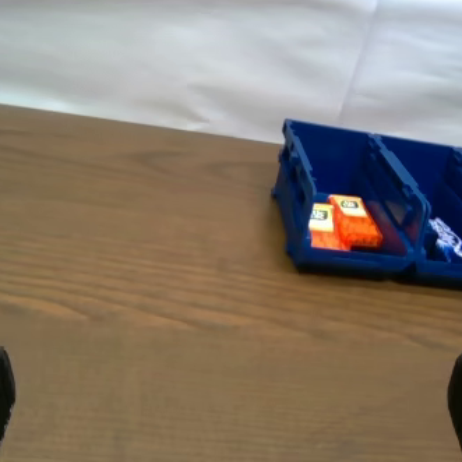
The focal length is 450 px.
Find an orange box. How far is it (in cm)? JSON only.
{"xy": [353, 224], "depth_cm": 40.5}
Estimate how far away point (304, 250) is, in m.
0.37
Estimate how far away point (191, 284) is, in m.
0.36
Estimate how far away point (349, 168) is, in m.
0.49
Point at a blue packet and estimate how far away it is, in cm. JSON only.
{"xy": [452, 251], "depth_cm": 41.3}
